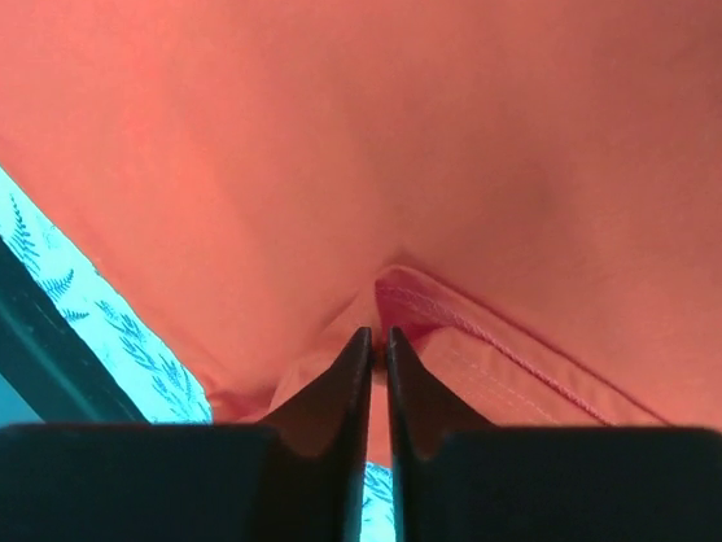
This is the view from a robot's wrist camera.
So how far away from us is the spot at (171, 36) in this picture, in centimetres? 16.3 cm.
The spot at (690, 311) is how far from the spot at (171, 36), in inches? 7.0 in.
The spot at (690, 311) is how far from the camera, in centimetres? 13.9 cm.
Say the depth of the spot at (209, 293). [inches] 8.7 in.
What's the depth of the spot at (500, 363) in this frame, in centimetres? 17.2 cm.
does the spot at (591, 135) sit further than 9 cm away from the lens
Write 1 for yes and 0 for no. 1
